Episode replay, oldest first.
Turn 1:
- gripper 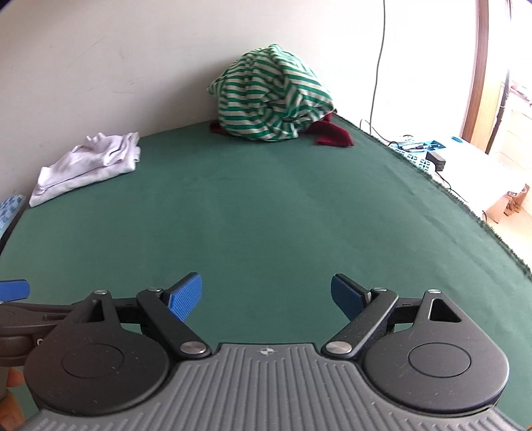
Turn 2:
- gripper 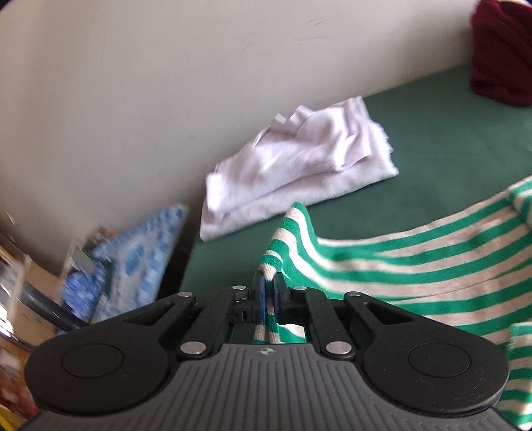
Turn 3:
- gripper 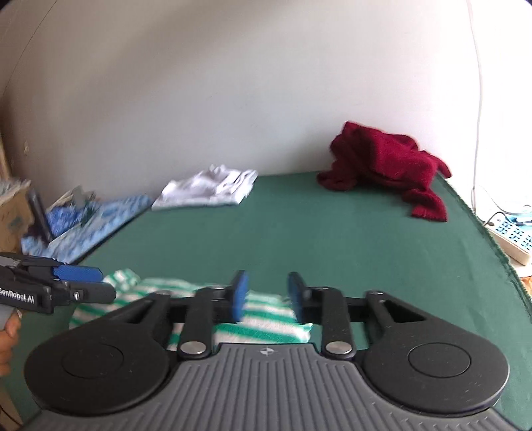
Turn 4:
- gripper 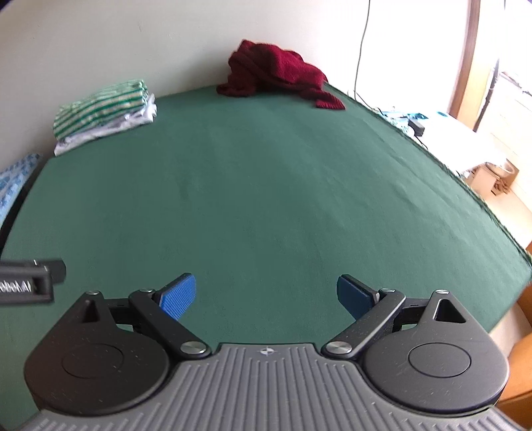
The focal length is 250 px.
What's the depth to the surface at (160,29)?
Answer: 17.6 inches
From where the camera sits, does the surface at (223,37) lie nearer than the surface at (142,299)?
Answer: No
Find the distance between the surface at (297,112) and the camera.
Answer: 18.6 inches
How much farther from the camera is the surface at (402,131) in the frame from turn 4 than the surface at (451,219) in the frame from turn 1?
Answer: 6.0 inches
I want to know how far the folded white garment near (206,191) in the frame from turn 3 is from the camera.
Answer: 23.0 inches
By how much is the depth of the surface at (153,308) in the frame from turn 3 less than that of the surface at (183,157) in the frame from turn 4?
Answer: 11.2 inches
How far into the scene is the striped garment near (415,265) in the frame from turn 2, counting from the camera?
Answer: 7.2 inches
